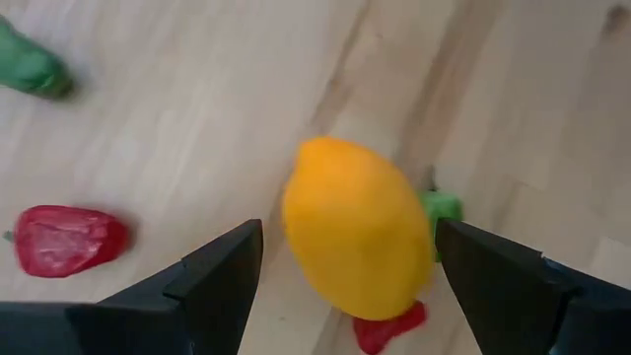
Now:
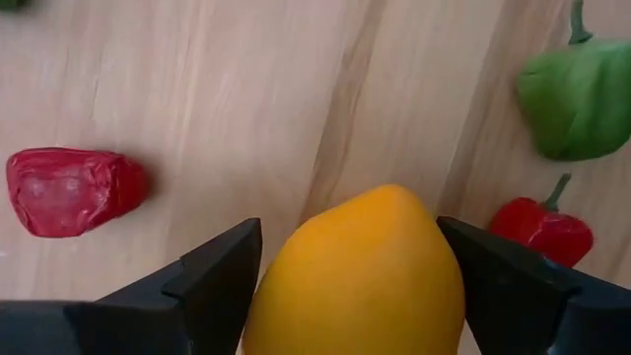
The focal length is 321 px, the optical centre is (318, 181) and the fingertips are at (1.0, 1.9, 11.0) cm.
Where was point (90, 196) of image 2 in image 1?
[84, 245]
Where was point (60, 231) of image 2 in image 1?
[52, 271]
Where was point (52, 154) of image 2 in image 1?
[60, 212]
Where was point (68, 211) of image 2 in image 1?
[64, 256]
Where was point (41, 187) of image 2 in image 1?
[46, 237]
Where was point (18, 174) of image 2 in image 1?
[27, 225]
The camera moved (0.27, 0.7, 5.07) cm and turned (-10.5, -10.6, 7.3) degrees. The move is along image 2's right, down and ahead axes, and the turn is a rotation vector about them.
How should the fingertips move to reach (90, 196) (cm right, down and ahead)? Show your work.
Same point in image 1: (84, 245)
Lens distortion: small
With the camera's turn undone = (84, 245) rotated by (10.5, 10.6, -7.3) degrees = (174, 204)
Disparity in x = 174 - 90 = 84 px
Pixels from centre = 174 - 318 = -144 px
Depth = (focal length * move right - pixels from centre * move ahead) / disparity = (321 * 0.27 - (-144) * 5.07) / 84 = (86.67 - (-730.08)) / 84 = 816.75 / 84 = 9.7 cm
Right of the camera = (x - centre x) * depth / focal length = (90 - 318) * 9.7 / 321 = -6.9 cm
Down from the camera = (y - centre y) * depth / focal length = (196 - 181) * 9.7 / 321 = 0.5 cm
Offset = (right, down, depth) - fingertips = (-6.9, 0.5, 9.7) - (1.0, 1.9, 11.0) = (-7.9, -1.4, -1.3) cm
Between the fingers? no
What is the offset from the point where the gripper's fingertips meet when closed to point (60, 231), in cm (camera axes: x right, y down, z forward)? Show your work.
Same point in image 1: (52, 271)
Lens distortion: small
With the camera's turn undone = (52, 271) rotated by (10.5, 10.6, -7.3) degrees = (155, 228)
Disparity in x = 155 - 60 = 95 px
Pixels from centre = 155 - 318 = -163 px
Depth = (focal length * move right - pixels from centre * move ahead) / disparity = (321 * 0.27 - (-163) * 5.07) / 95 = (86.67 - (-826.41)) / 95 = 913.08 / 95 = 9.6 cm
Right of the camera = (x - centre x) * depth / focal length = (60 - 318) * 9.6 / 321 = -7.7 cm
Down from the camera = (y - centre y) * depth / focal length = (231 - 181) * 9.6 / 321 = 1.5 cm
Offset = (right, down, depth) - fingertips = (-7.7, 1.5, 9.6) - (1.0, 1.9, 11.0) = (-8.7, -0.4, -1.4) cm
Between the fingers? no
